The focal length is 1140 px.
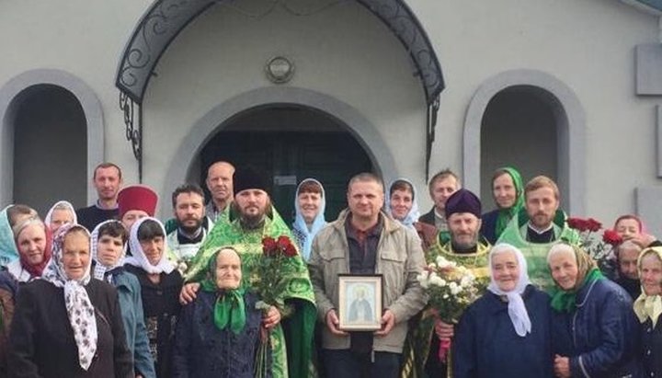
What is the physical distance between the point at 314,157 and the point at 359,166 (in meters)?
0.53

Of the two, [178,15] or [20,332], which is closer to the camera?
[20,332]

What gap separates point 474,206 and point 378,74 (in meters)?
4.58

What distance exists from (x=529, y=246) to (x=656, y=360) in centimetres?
115

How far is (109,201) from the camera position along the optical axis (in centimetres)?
864

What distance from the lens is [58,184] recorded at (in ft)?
41.1

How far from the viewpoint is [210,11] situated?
37.8 ft

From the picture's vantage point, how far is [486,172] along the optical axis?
12.5m

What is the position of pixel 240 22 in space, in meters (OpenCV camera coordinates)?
(-0.92, -1.69, 11.55)

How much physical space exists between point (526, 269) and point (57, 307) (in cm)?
274

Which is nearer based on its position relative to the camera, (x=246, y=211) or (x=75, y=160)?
(x=246, y=211)

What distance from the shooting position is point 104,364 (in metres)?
5.99

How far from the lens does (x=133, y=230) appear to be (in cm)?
687

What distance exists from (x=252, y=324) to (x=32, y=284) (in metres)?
1.36

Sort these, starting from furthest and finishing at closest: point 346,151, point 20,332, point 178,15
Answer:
point 346,151, point 178,15, point 20,332

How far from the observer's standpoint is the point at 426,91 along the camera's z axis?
1125cm

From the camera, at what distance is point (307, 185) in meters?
8.30

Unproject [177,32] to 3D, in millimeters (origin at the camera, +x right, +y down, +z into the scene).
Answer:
(-1520, -1552, 11273)

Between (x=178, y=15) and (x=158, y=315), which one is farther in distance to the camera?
(x=178, y=15)

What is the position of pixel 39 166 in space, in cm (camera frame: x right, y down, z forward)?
(-321, -25, 1250)

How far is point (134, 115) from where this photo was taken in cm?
1130

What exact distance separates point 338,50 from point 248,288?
519 cm

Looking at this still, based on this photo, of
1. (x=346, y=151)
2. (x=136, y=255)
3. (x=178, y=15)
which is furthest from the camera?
(x=346, y=151)
